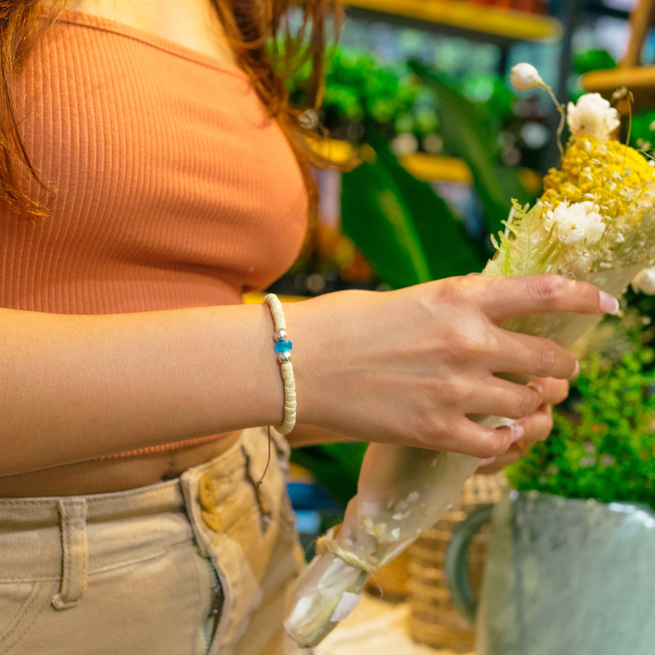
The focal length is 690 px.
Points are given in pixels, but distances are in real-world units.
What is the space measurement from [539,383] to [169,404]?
351 mm

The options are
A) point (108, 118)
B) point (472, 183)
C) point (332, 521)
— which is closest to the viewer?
point (108, 118)

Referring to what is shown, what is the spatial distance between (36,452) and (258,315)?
157 mm

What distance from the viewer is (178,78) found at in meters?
0.57

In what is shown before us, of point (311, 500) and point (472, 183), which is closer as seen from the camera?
point (472, 183)

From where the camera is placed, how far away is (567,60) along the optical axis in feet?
6.81

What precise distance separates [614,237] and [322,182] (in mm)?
2045

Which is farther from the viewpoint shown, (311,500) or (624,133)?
(311,500)

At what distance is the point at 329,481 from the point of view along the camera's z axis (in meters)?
1.50

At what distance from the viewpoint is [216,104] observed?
60 centimetres

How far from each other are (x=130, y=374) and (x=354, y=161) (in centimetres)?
62

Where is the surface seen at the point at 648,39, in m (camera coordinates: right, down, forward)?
(0.76, -0.68, 1.64)

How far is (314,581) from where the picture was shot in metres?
0.61

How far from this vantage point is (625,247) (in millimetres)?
523

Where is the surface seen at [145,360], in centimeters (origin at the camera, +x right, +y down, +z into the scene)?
(-11, 2, 42)

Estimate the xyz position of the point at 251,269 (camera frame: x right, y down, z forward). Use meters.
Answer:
(-0.07, -0.05, 0.64)

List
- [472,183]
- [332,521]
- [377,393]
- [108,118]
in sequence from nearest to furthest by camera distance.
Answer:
[377,393], [108,118], [332,521], [472,183]

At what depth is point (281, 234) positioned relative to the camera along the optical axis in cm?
66

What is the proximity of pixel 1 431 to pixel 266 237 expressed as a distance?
30cm

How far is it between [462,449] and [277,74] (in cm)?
50

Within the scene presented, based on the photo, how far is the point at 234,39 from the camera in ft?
2.35

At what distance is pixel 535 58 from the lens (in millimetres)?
2926

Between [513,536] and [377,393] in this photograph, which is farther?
[513,536]
